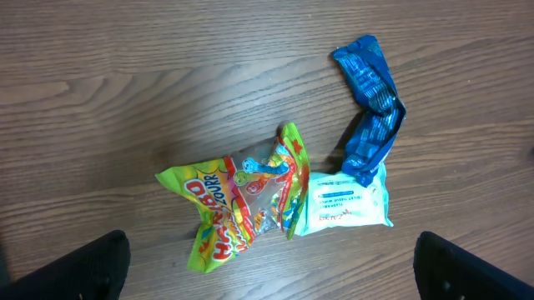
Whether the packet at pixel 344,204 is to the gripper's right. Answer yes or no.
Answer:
yes
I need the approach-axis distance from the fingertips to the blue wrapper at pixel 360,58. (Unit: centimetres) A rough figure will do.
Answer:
26 cm more.
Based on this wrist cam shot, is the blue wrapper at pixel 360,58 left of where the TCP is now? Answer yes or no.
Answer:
no
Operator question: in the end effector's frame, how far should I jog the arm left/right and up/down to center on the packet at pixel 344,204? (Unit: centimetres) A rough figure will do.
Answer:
Move 9 cm right and 13 cm down.
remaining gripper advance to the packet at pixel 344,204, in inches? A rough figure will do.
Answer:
Roughly 8 in.
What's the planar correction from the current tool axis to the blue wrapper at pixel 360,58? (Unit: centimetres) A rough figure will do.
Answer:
You'd move 11 cm right and 3 cm up.
